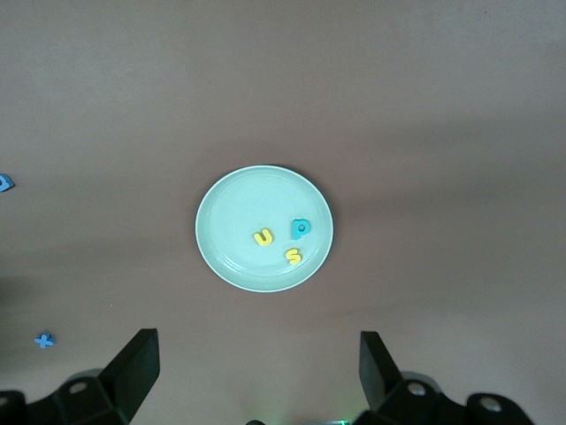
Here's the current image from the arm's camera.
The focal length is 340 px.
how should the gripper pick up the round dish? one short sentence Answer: Grip it by the rim and keep it level so nothing slides off.
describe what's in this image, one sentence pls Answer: A top-down view of a plain grayish surface with a light teal plate holding a few small yellow and blue letters, a couple more blue pieces off to the left, and black gripper parts along the bottom edge.
Please estimate how far the spot at pixel (463,16) lies from the green plate at (230,213). Use centimeters. No need to be exact. Answer: 40 centimetres
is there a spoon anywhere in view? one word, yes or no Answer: No
